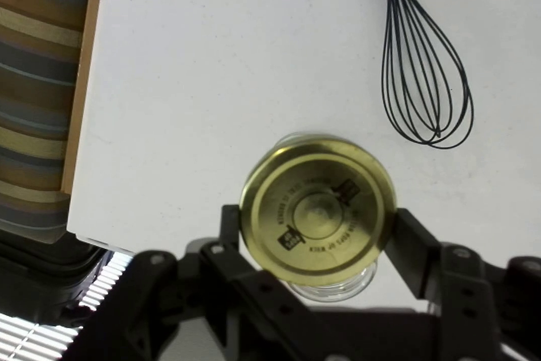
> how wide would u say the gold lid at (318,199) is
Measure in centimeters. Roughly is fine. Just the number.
6
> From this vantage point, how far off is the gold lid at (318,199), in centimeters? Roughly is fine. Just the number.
15
